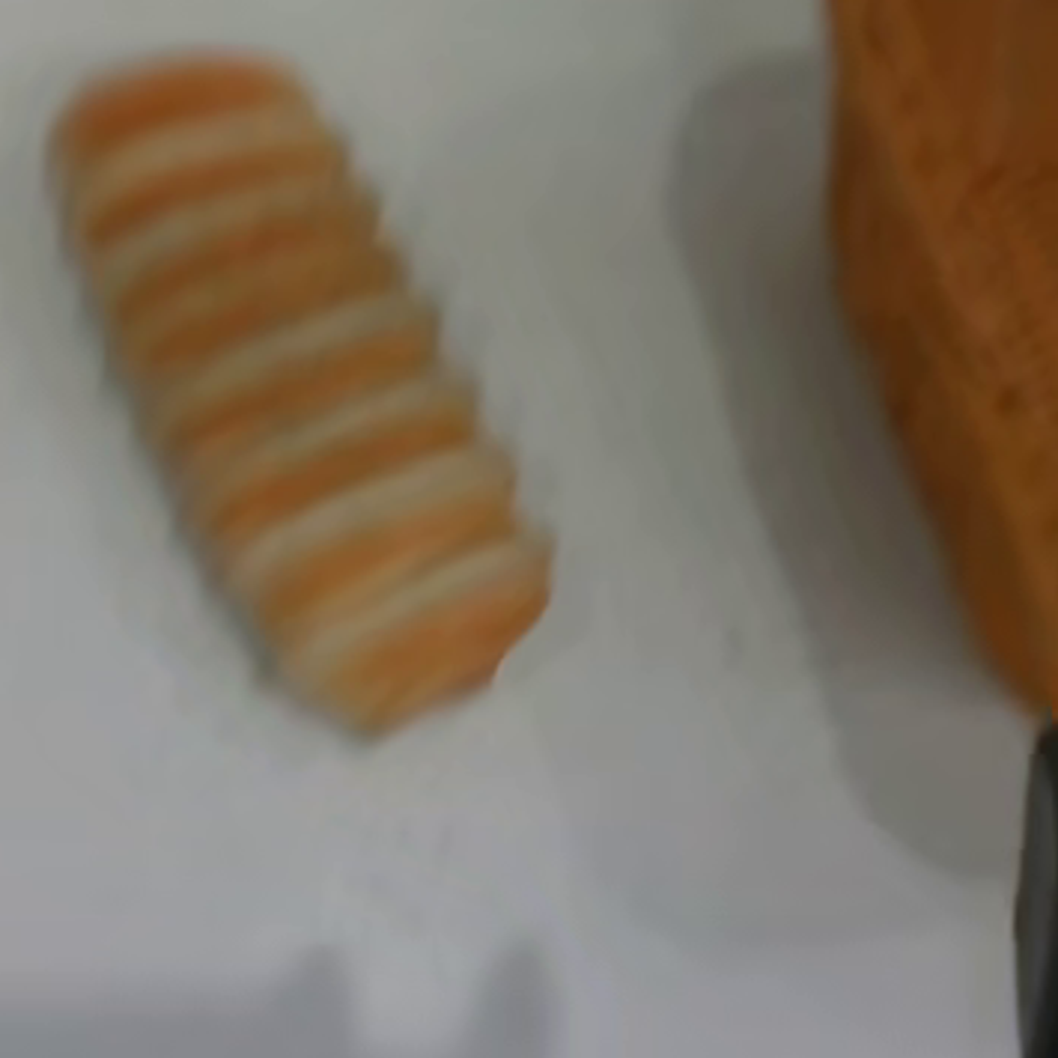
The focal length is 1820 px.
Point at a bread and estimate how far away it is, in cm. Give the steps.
Pixel: (299, 436)
Opposite edges: (132, 67), (448, 699)
Size in the image = √((448 − 132)² + (699 − 67)²) = 707 px
True size ≈ 14.1 cm
Distance = focal length × true size ÷ size in the image = 1820 × 14.1 ÷ 707 = 36.3 cm
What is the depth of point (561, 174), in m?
0.426
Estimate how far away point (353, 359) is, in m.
0.353
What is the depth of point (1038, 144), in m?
0.442
